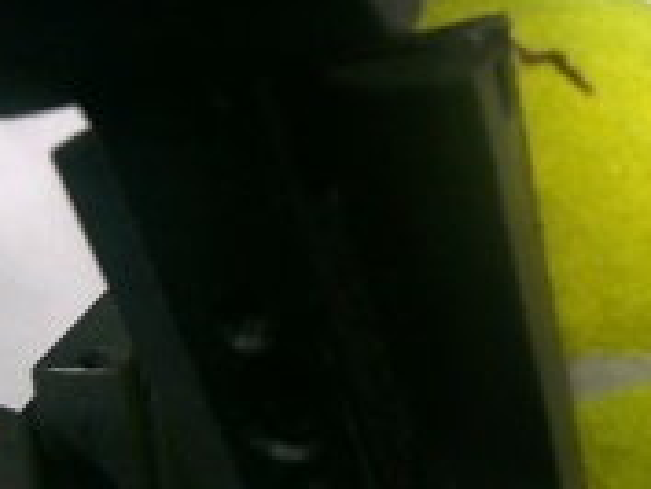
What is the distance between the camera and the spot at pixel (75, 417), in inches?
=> Looking through the camera, the spot at pixel (75, 417) is about 3 inches away.
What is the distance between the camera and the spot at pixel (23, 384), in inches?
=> Looking through the camera, the spot at pixel (23, 384) is about 7 inches away.
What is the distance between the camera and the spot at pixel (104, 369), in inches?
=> Looking through the camera, the spot at pixel (104, 369) is about 3 inches away.
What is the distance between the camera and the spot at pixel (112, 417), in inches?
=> Looking through the camera, the spot at pixel (112, 417) is about 3 inches away.
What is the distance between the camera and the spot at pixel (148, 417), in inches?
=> Looking through the camera, the spot at pixel (148, 417) is about 3 inches away.
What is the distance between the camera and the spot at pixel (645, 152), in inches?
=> Looking through the camera, the spot at pixel (645, 152) is about 2 inches away.
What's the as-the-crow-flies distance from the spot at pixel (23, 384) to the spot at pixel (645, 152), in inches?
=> The distance of the spot at pixel (23, 384) from the spot at pixel (645, 152) is about 6 inches.
